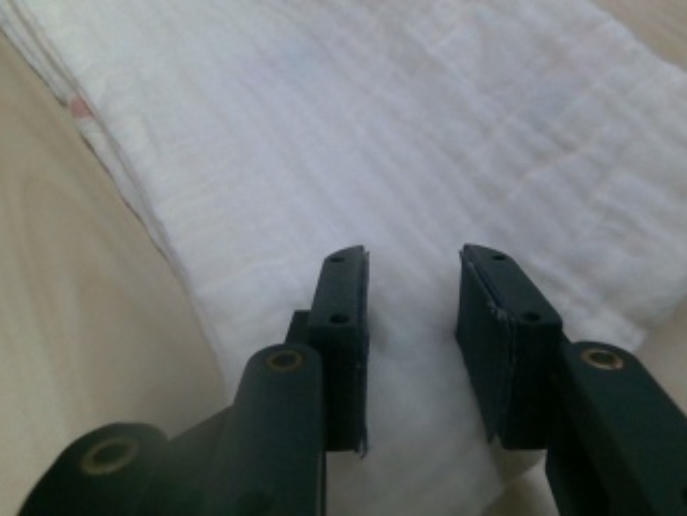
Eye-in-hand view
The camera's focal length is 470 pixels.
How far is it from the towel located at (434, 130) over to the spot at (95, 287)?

~0.100 metres

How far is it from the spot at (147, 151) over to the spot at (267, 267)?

~0.055 metres

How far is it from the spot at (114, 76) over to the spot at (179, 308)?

~0.084 metres

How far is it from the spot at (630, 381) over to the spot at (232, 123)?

~0.120 metres

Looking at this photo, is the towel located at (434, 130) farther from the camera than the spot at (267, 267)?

yes

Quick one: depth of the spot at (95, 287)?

Close to 0.127 metres.

